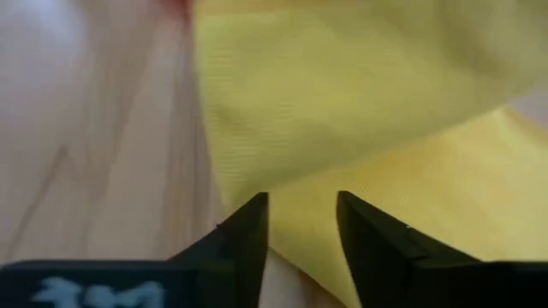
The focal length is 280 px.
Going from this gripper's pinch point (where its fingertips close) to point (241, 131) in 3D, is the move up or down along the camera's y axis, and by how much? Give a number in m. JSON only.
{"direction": "up", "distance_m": 0.031}

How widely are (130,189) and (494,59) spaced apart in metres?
0.217

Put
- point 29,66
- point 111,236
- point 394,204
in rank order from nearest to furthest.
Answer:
point 111,236 < point 394,204 < point 29,66

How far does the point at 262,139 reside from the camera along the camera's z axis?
142 millimetres

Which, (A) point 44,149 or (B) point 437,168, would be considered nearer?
(A) point 44,149

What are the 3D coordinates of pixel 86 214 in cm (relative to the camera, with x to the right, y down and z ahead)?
(-7.9, 2.5, 11.5)

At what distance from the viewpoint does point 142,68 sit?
177mm

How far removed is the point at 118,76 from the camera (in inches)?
6.65

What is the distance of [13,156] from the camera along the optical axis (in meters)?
0.125

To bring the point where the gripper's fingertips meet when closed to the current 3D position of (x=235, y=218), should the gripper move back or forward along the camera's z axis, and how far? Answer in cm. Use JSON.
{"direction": "back", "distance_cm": 3.0}

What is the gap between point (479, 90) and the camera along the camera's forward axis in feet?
0.570

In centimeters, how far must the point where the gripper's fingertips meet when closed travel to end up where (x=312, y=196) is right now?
2.6

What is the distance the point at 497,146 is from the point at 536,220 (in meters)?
0.048

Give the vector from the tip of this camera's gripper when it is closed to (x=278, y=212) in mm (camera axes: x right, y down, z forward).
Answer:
(-9, 8, 17)

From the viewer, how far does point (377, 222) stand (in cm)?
7.6

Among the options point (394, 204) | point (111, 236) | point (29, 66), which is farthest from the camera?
point (29, 66)

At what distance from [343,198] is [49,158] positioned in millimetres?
132

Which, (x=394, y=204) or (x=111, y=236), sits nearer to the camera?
(x=111, y=236)

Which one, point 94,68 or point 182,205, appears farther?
point 94,68

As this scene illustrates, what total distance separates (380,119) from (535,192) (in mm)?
100

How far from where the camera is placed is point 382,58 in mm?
169

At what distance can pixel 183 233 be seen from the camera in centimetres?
11.8

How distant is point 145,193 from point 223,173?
0.036 m

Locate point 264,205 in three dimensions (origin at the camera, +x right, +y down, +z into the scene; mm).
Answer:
(-3, 16, 90)

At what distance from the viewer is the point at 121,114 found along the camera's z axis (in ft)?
0.497

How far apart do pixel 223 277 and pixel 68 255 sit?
0.093 metres

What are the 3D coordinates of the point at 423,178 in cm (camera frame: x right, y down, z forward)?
(8.0, 1.3, 14.9)
